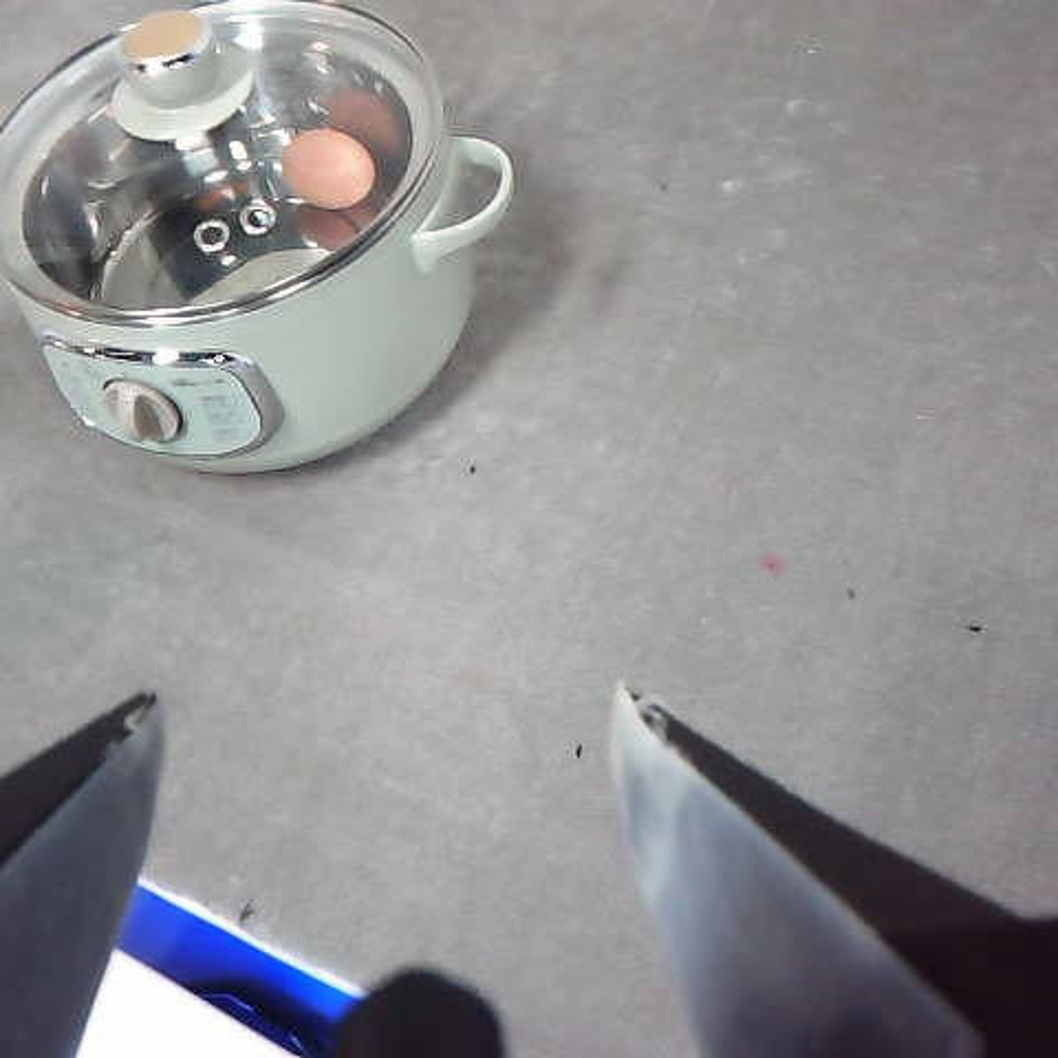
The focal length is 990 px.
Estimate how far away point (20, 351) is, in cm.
62.7
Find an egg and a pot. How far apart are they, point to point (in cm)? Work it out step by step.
Egg: pixel (327, 166), depth ~ 55.4 cm
Pot: pixel (228, 232), depth ~ 57.9 cm
Difference across the image ~ 6.6 cm
Depth difference = 57.9 - 55.4 = 2.5 cm
Distance = sqrt(difference across the image**2 + depth difference**2) = sqrt(6.6**2 + 2.5**2) = 7.1 cm
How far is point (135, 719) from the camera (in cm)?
11.7
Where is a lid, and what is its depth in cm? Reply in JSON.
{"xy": [223, 148], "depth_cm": 54.9}
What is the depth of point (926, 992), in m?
0.072
